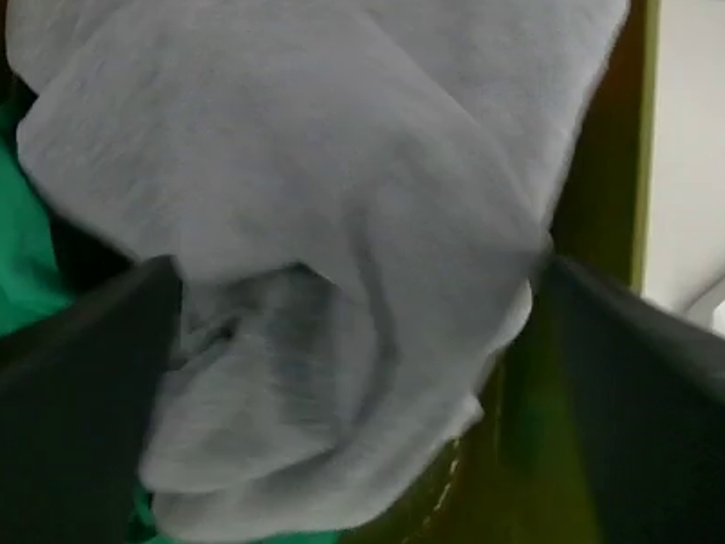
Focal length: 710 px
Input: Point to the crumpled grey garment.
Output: 311,121
